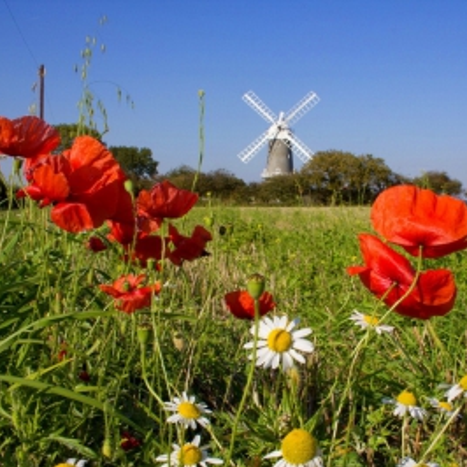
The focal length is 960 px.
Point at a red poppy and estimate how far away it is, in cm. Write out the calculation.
Position in the image: (81, 186)
Edges: (30, 172), (130, 201)
Size in the image = sqrt((130 - 30)^2 + (201 - 172)^2) = 104 px
Real size: about 6.4 cm
Depth = focal length * real size / size in the image = 960 * 6.4 / 104 = 59.1 cm
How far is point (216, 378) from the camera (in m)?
0.783
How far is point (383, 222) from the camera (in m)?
0.515
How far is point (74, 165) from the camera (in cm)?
59.6
